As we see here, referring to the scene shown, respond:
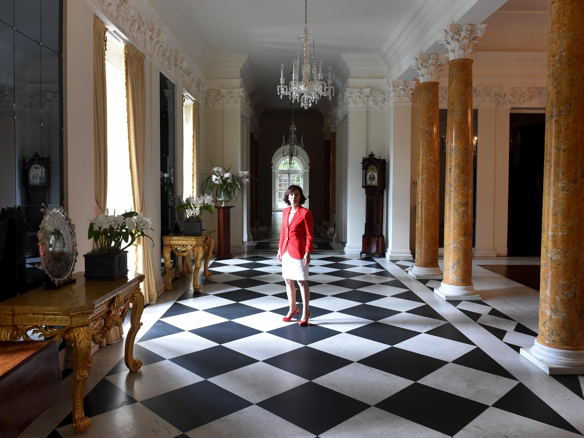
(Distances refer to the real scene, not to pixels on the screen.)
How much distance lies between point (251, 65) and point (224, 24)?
125 inches

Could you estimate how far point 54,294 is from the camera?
3301 mm

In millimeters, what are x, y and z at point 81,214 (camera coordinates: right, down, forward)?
(-2123, -50, 4543)

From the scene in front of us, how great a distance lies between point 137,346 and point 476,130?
9982 millimetres

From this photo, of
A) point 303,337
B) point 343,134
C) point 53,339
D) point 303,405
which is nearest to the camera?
point 53,339

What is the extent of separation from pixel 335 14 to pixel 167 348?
22.7 ft

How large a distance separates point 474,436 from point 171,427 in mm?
2098

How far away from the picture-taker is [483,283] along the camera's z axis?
321 inches

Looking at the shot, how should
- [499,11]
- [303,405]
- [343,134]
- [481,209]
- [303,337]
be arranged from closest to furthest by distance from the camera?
1. [303,405]
2. [303,337]
3. [499,11]
4. [481,209]
5. [343,134]

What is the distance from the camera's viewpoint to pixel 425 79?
28.3ft

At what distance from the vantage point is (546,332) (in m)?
4.36

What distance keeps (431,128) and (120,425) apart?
24.5 feet

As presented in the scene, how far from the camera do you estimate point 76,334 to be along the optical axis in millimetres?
3020

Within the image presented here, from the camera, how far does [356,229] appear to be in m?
11.8

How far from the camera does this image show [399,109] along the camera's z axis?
10914 mm

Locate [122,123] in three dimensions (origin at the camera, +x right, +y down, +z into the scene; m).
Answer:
(-2.29, -1.29, 6.07)

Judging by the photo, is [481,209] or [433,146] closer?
[433,146]

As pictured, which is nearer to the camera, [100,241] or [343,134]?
[100,241]

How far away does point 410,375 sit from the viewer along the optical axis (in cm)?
411

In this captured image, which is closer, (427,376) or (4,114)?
(4,114)

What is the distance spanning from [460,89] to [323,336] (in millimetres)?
4385

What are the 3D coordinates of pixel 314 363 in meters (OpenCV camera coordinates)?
(0.22, 1.41, 4.37)

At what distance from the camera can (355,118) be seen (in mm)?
11664
